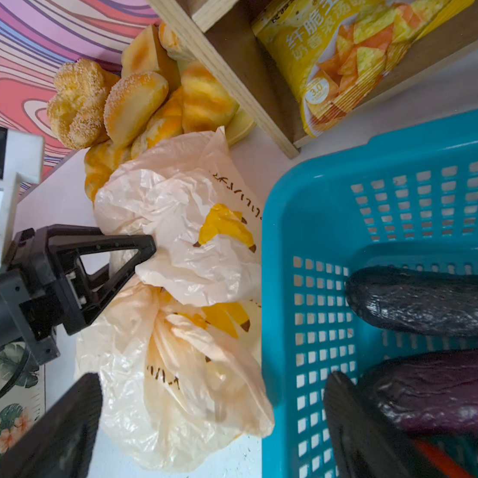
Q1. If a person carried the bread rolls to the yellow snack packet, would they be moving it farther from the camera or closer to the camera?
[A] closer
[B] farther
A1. [A] closer

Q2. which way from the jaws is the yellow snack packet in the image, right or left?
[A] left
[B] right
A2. [B] right

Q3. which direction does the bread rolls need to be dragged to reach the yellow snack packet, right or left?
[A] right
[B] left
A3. [A] right

